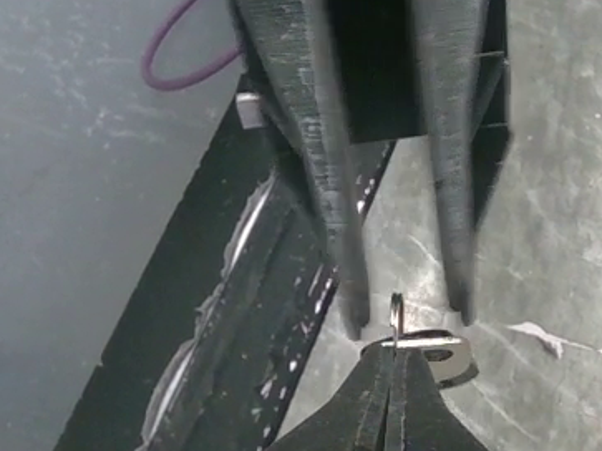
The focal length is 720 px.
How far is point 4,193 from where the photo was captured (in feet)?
1.740

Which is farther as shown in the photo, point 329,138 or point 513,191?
point 513,191

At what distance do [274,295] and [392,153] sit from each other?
11.8 centimetres

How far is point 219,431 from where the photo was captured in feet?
1.314

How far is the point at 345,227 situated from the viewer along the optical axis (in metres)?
0.149

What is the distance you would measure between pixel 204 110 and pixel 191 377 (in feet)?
0.623

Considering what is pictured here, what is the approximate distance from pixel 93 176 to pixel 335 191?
0.392 m

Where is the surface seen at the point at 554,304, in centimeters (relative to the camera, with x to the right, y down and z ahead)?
(14.0, 4.3, 38.0)

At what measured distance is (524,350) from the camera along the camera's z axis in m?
0.373

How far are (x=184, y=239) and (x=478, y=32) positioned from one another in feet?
1.108

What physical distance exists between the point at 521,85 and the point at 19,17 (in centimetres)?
40.0

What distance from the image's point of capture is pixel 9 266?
498 millimetres

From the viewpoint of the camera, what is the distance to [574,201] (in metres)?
0.407

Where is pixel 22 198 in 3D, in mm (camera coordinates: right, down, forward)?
(-184, -17, 523)

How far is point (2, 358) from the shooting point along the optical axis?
464mm

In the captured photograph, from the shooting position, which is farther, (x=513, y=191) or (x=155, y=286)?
(x=155, y=286)

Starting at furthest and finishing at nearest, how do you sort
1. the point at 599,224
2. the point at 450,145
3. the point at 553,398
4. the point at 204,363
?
the point at 204,363
the point at 599,224
the point at 553,398
the point at 450,145

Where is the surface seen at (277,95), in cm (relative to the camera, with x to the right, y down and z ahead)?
(-0.4, -2.7, 15.7)

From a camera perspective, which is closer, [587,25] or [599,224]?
[599,224]

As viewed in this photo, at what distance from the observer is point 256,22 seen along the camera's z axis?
0.158 meters

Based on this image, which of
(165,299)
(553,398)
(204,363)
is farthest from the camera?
(165,299)

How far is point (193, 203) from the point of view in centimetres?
47.8

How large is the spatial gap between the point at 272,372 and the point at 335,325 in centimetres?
4.4
